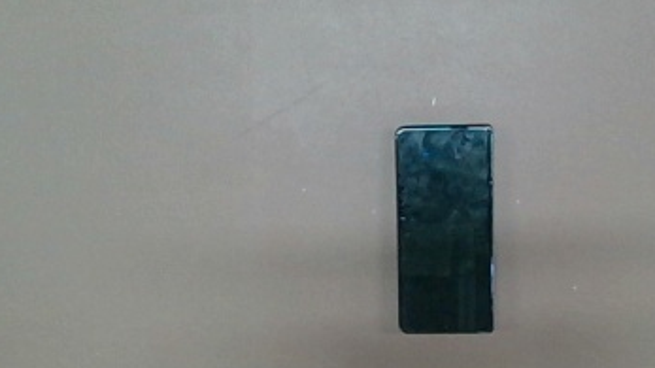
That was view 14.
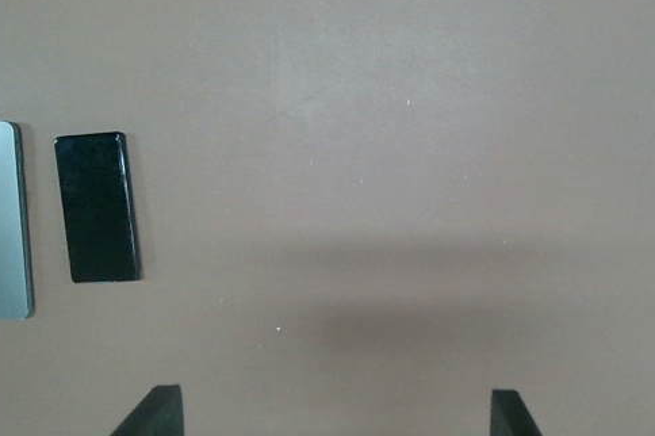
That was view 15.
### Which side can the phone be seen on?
Left.

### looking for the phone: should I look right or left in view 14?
Right.

